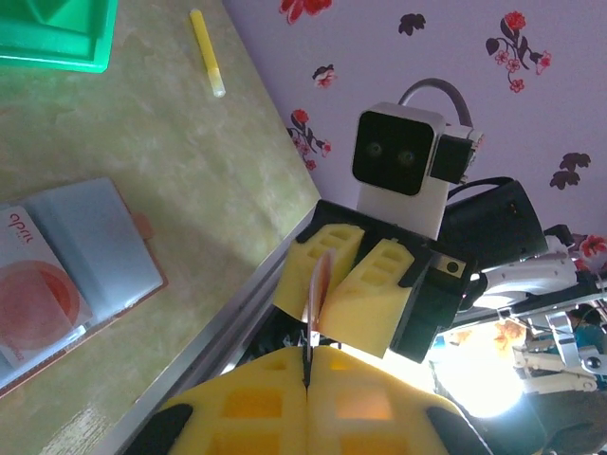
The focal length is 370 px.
Operator: Determine the distance from the card holder at (x=104, y=238) to the spot at pixel (x=527, y=221). Use inches. Tell me briefly.
Robot: approx 12 in
Operator: Depth reading at the card holder at (x=104, y=238)? Use inches. Answer in a sentence.
Robot: It's about 11 in away.
Operator: Tell me the distance between the camera and the spot at pixel (x=25, y=258). Use inches. Answer in a sentence.
Robot: It's about 9 in away.
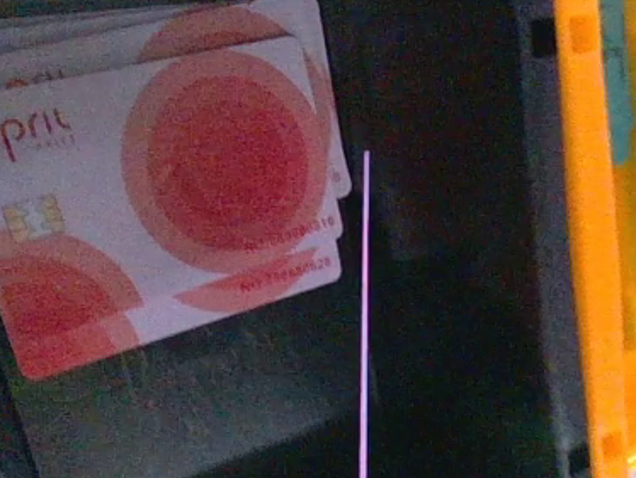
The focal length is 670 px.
Operator: Determine the distance from the spot at pixel (x=522, y=366) to the spot at pixel (x=626, y=26). Use inches. Tell me briefly.
Robot: approx 6 in
Operator: Depth reading at the spot at pixel (x=626, y=26)? Use inches. Answer in a sentence.
Robot: It's about 9 in away.
Operator: Tell me the distance between the camera and the spot at pixel (x=80, y=232). Use inches. Answer in a sentence.
Robot: It's about 6 in away.
